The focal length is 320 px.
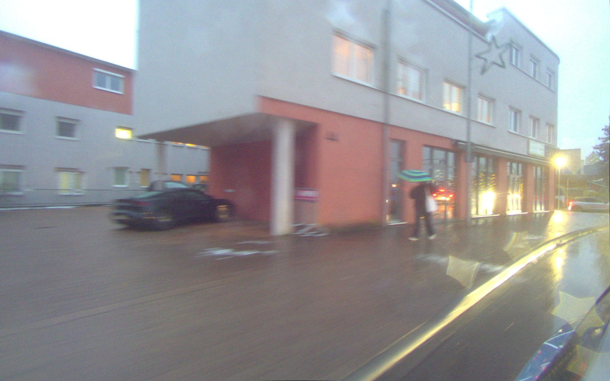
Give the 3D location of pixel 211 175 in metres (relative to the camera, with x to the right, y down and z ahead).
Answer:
(-4.01, -0.52, 14.20)

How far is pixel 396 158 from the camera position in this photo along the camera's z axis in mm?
11089

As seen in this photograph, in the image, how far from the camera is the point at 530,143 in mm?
18206

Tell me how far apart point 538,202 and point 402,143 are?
1427 centimetres

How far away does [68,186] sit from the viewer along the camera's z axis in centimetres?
2152

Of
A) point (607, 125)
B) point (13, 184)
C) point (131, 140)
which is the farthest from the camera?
point (607, 125)

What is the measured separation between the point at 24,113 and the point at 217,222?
57.3 ft

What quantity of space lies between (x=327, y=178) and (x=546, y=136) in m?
18.4

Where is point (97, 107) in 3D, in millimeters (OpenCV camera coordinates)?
(-14592, -5520, 22637)

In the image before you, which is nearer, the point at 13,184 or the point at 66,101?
the point at 13,184

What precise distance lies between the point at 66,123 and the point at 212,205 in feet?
71.8

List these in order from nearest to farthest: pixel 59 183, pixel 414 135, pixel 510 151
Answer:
1. pixel 414 135
2. pixel 510 151
3. pixel 59 183

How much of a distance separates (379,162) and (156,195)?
7017 millimetres

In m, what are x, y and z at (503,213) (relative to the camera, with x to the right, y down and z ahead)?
(10.40, 1.31, 16.21)

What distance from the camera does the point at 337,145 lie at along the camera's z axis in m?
9.19

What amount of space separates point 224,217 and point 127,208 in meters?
3.37

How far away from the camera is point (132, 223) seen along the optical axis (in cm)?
911

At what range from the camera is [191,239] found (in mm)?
7565

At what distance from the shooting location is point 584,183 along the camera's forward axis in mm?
43128

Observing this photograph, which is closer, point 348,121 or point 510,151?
point 348,121

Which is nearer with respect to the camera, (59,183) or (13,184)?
(13,184)

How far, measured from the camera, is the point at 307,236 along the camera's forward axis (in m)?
7.95

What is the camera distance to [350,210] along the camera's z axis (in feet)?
31.2
